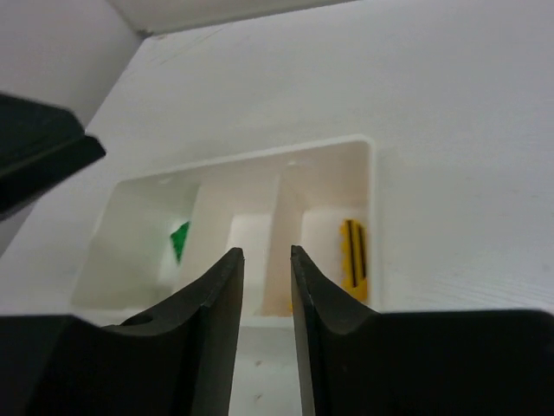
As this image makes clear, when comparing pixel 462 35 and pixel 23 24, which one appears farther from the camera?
pixel 23 24

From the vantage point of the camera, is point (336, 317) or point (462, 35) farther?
point (462, 35)

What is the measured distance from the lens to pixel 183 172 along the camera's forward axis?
328mm

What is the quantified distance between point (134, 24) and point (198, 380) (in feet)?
2.846

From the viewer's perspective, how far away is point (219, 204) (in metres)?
0.365

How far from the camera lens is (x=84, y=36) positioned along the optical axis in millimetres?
694

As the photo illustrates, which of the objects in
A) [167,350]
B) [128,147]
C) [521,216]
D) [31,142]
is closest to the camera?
[167,350]

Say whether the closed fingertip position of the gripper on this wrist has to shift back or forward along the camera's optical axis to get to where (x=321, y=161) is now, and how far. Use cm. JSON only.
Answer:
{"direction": "forward", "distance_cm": 13.1}

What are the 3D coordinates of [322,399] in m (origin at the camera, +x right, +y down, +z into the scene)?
(0.008, 0.036, 0.065)

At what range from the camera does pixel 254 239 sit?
36.2cm

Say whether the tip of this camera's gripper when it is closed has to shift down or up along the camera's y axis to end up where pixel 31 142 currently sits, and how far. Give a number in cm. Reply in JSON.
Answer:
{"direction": "up", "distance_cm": 4.8}

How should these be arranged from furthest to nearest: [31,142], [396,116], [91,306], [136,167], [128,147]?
[128,147] → [136,167] → [396,116] → [91,306] → [31,142]

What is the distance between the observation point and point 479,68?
344mm

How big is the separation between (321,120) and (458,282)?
0.760 ft

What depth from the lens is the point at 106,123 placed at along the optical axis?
2.076 feet

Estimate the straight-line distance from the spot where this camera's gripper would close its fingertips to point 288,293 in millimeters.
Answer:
159

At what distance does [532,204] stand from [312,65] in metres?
0.309

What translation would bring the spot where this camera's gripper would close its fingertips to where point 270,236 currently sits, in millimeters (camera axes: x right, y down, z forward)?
(-1, 1, 128)

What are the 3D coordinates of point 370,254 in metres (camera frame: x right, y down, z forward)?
(0.058, 0.028, 0.218)

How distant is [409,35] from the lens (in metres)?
0.407

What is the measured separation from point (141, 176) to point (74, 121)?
20.7 cm

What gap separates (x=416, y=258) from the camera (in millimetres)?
287

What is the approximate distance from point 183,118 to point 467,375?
0.548m

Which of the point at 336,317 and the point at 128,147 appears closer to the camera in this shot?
the point at 336,317

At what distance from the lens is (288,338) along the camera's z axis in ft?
0.992

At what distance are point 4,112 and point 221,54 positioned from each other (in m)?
0.485

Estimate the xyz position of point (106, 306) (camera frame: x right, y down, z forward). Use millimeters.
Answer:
(-170, 94, 335)
